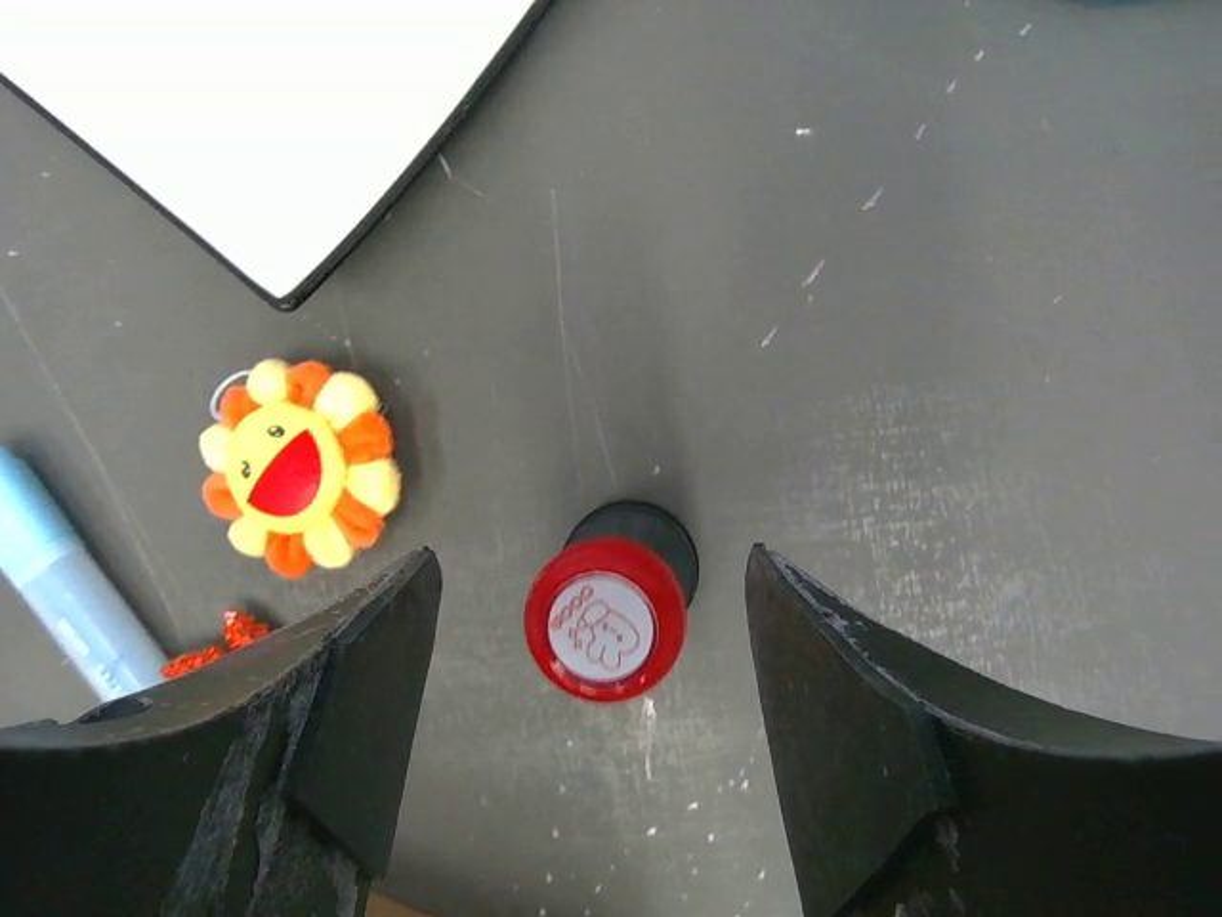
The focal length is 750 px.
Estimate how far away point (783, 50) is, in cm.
22.1
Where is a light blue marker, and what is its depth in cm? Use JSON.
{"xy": [48, 564], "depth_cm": 23.8}
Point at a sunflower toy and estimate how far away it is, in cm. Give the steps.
Location: (302, 482)
Edges: (276, 359), (317, 563)
Apparent size = sqrt((317 - 276)**2 + (563 - 359)**2) = 208 px
Physical size ~ 6.4 cm
Distance = focal length * physical size / apparent size = 750 * 6.4 / 208 = 23.1 cm
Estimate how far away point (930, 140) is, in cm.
21.7
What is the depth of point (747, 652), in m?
0.230
